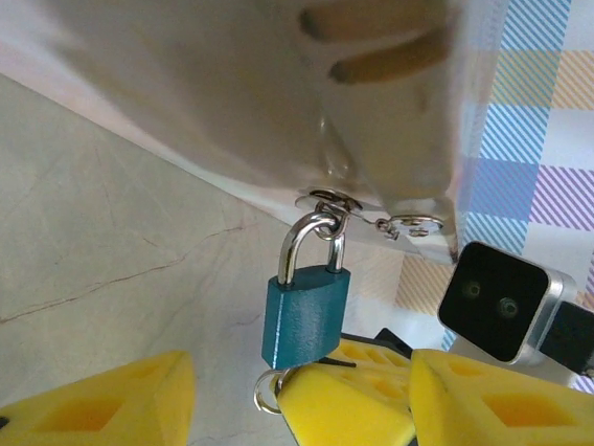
> distance from the spot at pixel (523, 242) to the spot at pixel (309, 411) in inches? Round it.
roughly 24 inches
> Which is farther from the spot the photo was taken from, the spot at pixel (208, 241) or the spot at pixel (32, 356)?
The farther one is the spot at pixel (208, 241).
> Relative to the camera, is the spot at pixel (523, 242) nearer than the spot at pixel (309, 411)? Write 1 for yes and 0 for no.
0
> In three-dimensional space, how far apart are the spot at pixel (47, 123) and the spot at pixel (32, 356) in inches? Round it.
Straight line: 2 inches.
> Quick one: the spot at pixel (47, 123) or the spot at pixel (413, 322), which is farther out from the camera?
It would be the spot at pixel (413, 322).
> Let me know the depth of the spot at pixel (208, 403). In inches, please. Round it.
The depth is 7 inches.
> Please determine how far apart the spot at pixel (413, 322) and the spot at pixel (208, 403) are. In inches, please. Round it.
Roughly 22 inches in a straight line.
